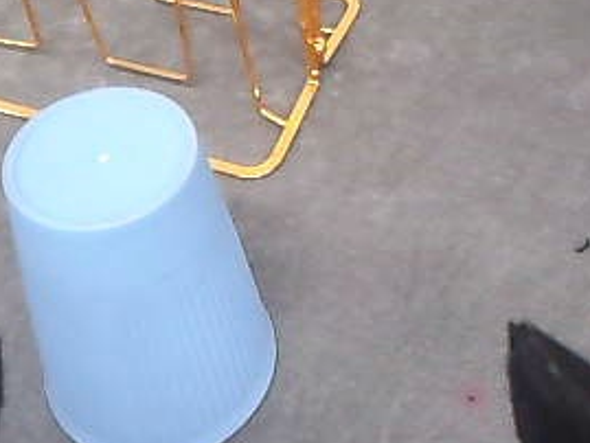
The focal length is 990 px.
Which has the lower depth value, the point at 553,273 or the point at 143,367? point at 143,367
What's the camera-distance offset of the point at 466,20 beyond the point at 259,253 (centimeters)? No need to be exact. Number only. 8
Tell me the distance from the viewpoint to the point at 248,75. Use centimeters. No need to be exact. Number only. 43
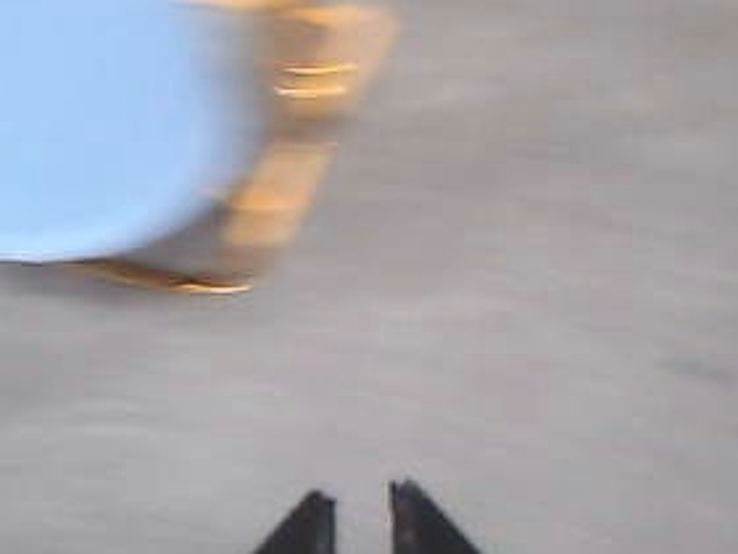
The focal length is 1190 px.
Which has the lower depth value, the point at 280,9 or the point at 88,499? point at 88,499
Tell me the distance from the viewpoint to the point at 436,333. Use centimeters. No need to be exact. Number only. 31
